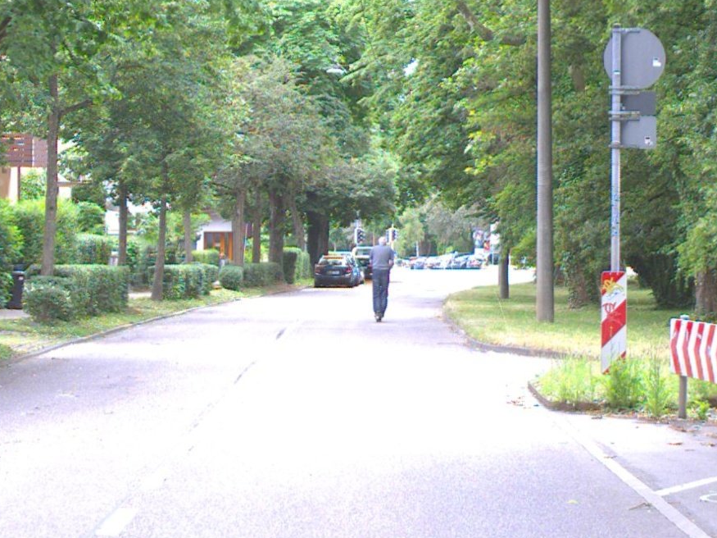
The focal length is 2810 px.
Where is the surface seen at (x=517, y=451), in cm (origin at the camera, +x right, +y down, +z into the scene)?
(123, 141, 2179)

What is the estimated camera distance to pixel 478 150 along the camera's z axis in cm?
7945

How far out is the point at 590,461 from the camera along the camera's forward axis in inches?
813

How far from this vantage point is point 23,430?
934 inches

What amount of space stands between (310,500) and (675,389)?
9.62 m

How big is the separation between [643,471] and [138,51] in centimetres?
3057

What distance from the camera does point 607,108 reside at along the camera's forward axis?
55.0 meters

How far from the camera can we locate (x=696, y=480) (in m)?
19.2

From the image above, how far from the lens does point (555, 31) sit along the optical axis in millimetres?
56957

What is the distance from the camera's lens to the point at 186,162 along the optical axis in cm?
7380

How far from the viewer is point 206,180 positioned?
7451 centimetres

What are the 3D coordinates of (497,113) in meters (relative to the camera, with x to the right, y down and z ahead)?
(3.44, -3.82, 69.57)

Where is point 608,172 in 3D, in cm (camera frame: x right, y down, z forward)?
(571, -218, 6402)

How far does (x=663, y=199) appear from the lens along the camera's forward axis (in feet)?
181
